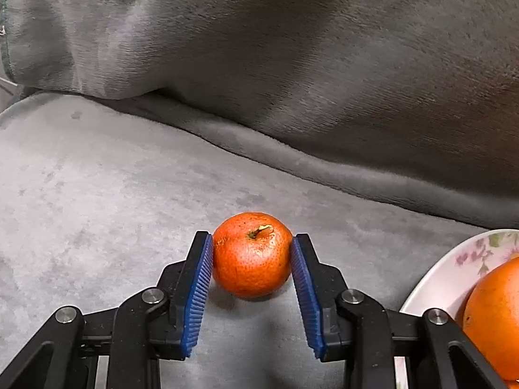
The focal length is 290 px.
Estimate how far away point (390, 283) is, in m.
0.134
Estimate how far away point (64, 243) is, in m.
0.159
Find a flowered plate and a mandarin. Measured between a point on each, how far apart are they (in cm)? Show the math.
Flowered plate: pixel (478, 252), depth ≈ 11.1 cm
Mandarin: pixel (252, 254), depth ≈ 11.0 cm
Offset in the image plane ≈ 11.8 cm
Depth offset = 11.1 - 11.0 = 0.1 cm
Distance = √(offset in the image plane² + depth offset²) = √(11.8² + 0.1²) = 11.8 cm
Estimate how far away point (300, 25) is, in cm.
12.7
